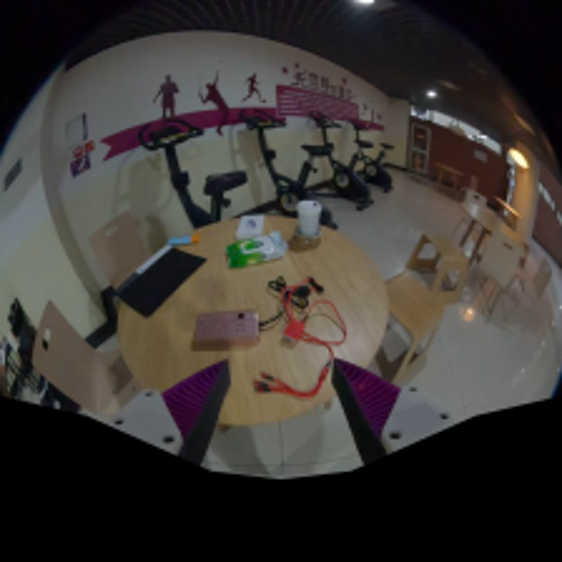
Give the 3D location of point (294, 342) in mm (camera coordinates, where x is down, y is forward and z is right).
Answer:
(148, 510, 32)

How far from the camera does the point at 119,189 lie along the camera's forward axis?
143.3 cm

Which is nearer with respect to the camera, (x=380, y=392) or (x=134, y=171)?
(x=380, y=392)

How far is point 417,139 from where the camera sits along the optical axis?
487.6 centimetres

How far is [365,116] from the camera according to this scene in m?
3.799

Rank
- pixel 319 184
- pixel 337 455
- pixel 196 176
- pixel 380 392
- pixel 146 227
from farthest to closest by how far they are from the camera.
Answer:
1. pixel 319 184
2. pixel 196 176
3. pixel 146 227
4. pixel 337 455
5. pixel 380 392

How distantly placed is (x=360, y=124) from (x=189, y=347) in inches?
185.99

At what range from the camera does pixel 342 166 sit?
2.910 metres

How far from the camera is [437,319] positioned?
99.3cm

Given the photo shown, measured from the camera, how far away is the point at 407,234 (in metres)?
2.567

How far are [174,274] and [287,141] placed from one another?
282.0cm

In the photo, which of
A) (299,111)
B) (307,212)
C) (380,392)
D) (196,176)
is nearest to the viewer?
(380,392)

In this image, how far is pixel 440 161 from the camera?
469.8 cm

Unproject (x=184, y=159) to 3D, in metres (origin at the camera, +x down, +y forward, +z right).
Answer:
(-1.224, 1.817, -0.982)

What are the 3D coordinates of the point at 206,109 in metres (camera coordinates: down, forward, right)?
(-1.768, 1.636, -0.769)

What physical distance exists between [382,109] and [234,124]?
5.209m

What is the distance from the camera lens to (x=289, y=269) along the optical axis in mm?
723

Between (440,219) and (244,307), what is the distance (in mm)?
3974

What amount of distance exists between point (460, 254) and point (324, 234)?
1352 millimetres

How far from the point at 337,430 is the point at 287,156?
10.618ft

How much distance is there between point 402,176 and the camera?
5161 millimetres

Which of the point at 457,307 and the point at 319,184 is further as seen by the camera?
the point at 319,184

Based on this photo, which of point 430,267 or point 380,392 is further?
point 430,267
